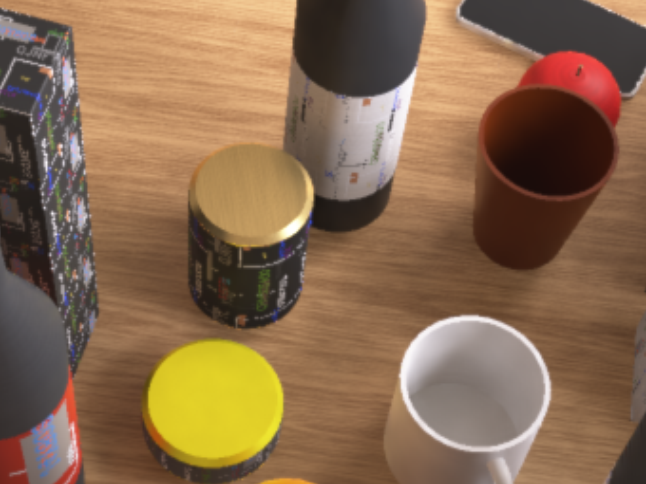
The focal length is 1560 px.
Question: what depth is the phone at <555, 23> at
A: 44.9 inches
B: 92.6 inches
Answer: A

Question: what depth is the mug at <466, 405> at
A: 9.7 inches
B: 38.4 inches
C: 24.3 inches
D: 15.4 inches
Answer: B

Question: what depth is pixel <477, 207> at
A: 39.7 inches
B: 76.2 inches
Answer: A

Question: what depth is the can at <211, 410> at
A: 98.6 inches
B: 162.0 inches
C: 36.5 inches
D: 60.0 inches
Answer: C

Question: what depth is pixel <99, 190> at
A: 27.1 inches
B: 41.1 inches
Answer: B

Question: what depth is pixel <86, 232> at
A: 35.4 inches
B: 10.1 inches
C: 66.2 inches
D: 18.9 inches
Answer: A

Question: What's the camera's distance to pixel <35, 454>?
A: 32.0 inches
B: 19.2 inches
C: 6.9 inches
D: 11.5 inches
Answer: A

